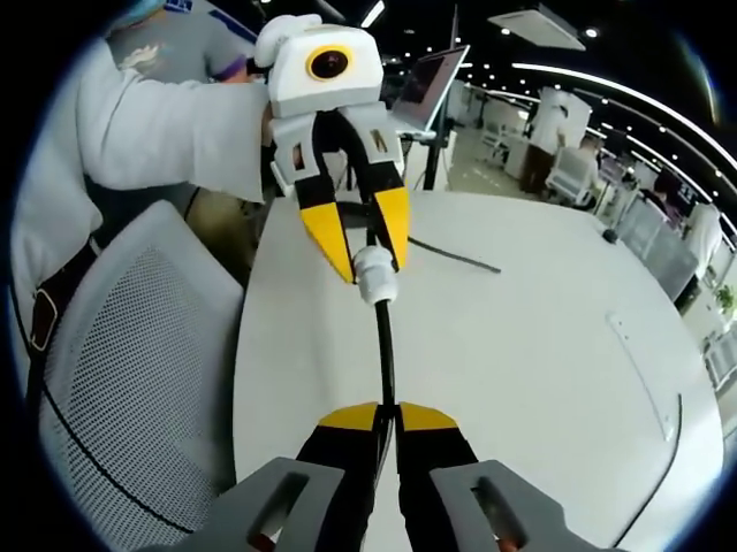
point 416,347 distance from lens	0.26 m
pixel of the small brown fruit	not in the image
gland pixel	375,274
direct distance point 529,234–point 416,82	0.53 m
